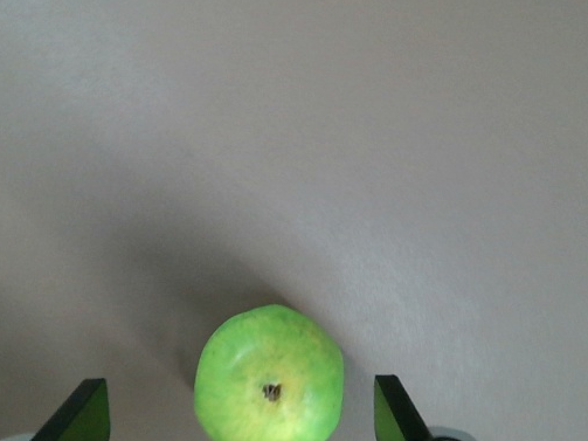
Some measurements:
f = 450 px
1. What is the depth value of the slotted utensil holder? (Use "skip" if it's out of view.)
skip
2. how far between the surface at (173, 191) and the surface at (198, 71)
3 inches
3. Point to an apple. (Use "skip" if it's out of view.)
(269, 386)
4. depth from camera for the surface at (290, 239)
11 inches
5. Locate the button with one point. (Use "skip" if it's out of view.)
skip
